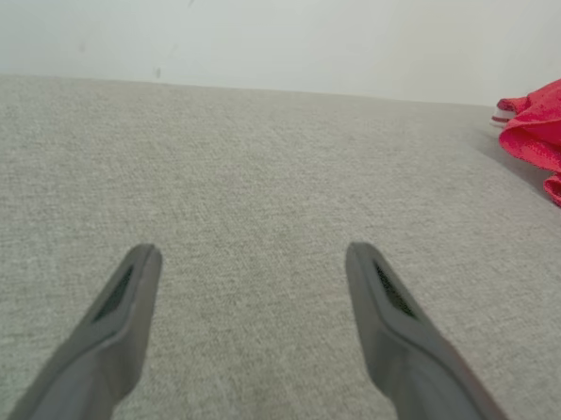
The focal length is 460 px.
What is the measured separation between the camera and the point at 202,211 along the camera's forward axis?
0.597 feet

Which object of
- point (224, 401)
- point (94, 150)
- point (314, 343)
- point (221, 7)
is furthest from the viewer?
point (221, 7)

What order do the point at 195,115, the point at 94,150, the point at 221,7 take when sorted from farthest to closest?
the point at 221,7, the point at 195,115, the point at 94,150

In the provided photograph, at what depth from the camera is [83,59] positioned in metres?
0.503

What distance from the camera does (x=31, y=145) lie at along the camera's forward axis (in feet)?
0.616

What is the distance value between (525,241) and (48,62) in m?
0.483

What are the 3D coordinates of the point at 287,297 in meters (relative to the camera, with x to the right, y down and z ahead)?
(0.002, 0.030, 0.157)

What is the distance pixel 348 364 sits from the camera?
14.2cm

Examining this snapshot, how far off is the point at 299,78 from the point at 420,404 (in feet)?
2.063

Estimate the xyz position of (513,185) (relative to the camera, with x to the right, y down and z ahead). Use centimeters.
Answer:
(14.9, -1.6, 30.6)

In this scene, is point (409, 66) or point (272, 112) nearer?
point (272, 112)

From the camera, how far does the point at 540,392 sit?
160 mm

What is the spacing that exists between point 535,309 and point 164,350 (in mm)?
155

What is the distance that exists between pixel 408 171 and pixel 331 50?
433mm

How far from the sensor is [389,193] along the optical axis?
0.241 m

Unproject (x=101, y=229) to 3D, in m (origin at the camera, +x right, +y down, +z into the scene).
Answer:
(-0.063, 0.007, 0.157)

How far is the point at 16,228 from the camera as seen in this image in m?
0.145

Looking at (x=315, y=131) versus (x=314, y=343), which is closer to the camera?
(x=314, y=343)

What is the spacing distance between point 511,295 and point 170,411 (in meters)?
0.153

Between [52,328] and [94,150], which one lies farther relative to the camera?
[94,150]

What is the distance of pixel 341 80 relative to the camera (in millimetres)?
697

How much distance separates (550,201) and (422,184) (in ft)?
0.325

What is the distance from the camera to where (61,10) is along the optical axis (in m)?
0.463
